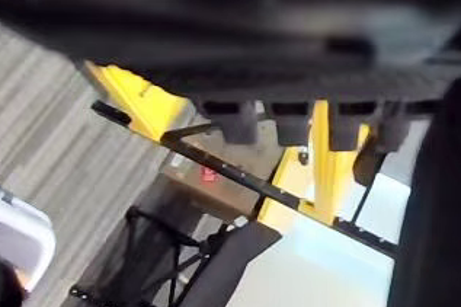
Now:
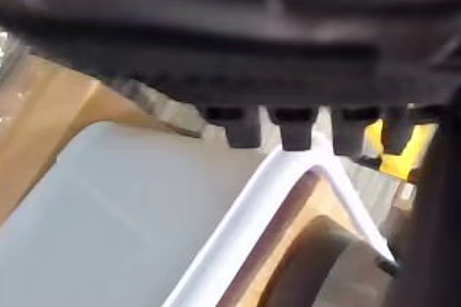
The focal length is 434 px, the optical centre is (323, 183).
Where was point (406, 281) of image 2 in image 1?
on the gripper
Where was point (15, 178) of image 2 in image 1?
out of view
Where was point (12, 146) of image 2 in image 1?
out of view
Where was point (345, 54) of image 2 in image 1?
on the gripper
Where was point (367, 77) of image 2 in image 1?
on the gripper
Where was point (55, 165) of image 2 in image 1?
out of view
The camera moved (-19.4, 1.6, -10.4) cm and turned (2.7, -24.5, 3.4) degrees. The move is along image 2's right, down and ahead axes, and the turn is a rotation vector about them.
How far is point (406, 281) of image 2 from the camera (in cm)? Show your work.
In image 1: it moves with the camera, so can't triangulate
Depth by eye ≈ 6.5 cm
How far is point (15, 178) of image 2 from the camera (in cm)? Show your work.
In image 1: out of view, so can't triangulate
Depth by eye ≈ 53.5 cm
